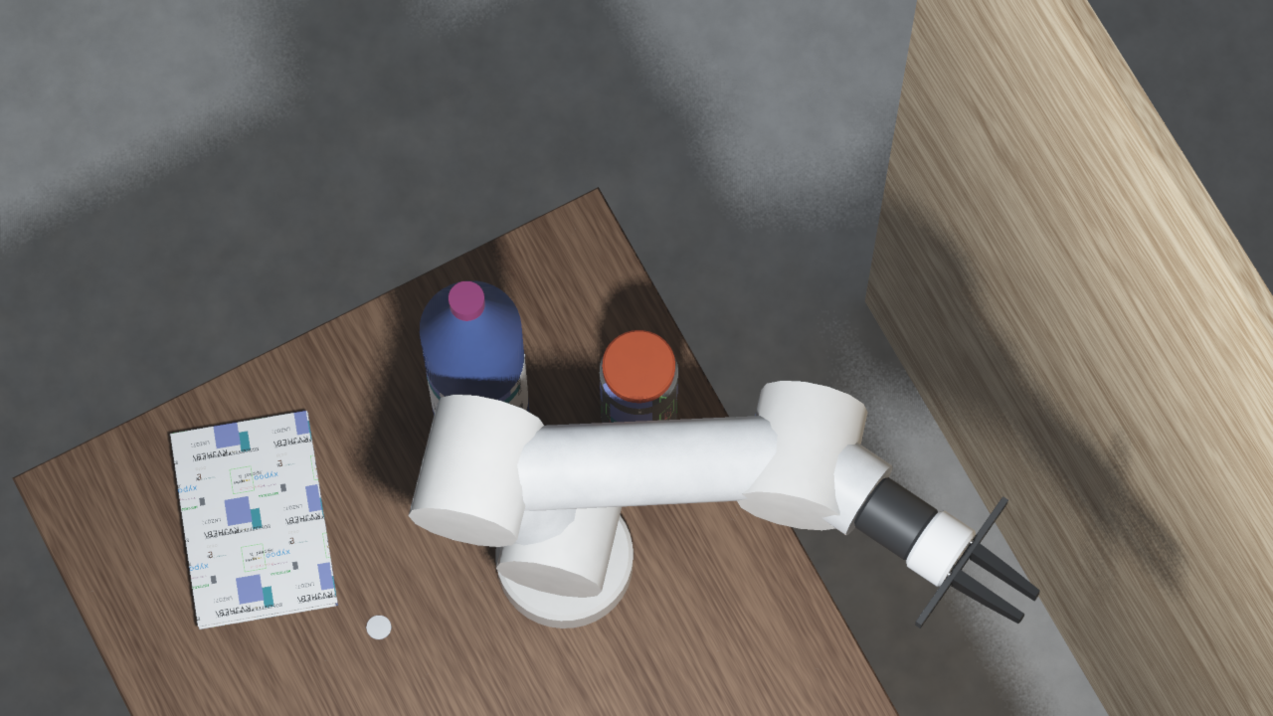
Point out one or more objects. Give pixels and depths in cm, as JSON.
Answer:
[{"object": "bottle", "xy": [473, 344], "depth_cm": 308.4}, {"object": "book", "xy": [254, 520], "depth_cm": 330.0}]

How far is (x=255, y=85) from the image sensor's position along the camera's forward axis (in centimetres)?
431.9

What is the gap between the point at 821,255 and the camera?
4249 mm

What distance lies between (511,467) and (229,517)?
37.2 centimetres

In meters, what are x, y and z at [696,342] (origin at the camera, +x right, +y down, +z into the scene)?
(0.070, -0.018, 4.214)

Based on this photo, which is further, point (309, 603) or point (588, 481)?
point (309, 603)

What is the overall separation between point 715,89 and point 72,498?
1.253 metres

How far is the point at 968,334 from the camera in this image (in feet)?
12.634

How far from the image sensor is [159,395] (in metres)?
4.194

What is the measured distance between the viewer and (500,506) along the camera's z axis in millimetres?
3034

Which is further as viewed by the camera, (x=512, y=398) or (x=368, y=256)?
(x=368, y=256)

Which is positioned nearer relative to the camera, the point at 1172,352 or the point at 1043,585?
the point at 1172,352

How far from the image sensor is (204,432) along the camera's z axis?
10.916 ft

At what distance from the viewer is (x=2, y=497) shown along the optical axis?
13.630 feet

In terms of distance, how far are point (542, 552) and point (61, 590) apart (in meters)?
1.153

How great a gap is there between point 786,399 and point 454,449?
292mm

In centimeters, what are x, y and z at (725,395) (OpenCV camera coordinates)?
(10.3, 4.3, 419.3)

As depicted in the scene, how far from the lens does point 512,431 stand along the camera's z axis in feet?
10.011
